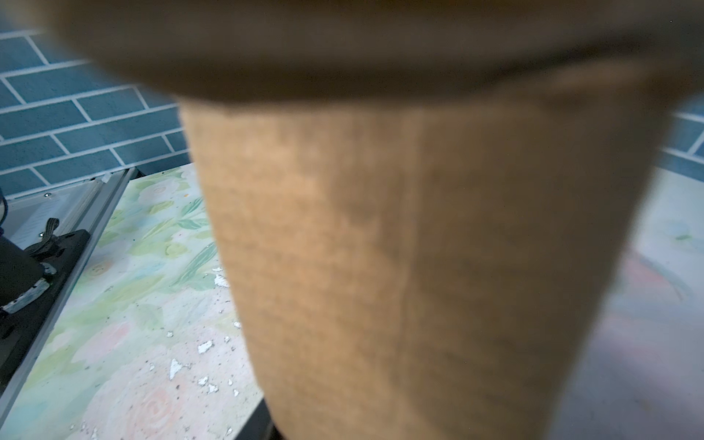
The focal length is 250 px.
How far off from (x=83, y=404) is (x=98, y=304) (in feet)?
0.350

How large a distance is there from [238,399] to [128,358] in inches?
4.58

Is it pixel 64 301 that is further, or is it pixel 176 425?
pixel 64 301

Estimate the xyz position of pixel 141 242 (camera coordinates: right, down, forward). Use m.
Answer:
(-0.288, 0.015, 0.329)

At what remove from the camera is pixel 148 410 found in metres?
0.183

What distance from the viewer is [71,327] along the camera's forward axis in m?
0.244

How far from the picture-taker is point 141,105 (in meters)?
0.461

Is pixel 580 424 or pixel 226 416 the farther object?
pixel 226 416

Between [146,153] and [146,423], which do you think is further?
[146,153]

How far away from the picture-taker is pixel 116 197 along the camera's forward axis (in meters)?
0.426

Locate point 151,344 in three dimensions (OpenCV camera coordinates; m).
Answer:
(-0.184, 0.095, 0.220)

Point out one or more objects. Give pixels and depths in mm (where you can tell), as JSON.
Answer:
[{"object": "rail", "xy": [95, 213], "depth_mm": 395}, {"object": "table", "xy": [133, 304], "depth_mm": 255}, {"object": "box", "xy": [419, 248]}]

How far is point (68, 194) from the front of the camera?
0.446 metres

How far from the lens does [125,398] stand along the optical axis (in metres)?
0.190

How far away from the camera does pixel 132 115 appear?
1.521ft

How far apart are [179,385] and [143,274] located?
0.155 metres

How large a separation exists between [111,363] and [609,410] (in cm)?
37.4

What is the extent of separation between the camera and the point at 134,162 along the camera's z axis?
0.503m
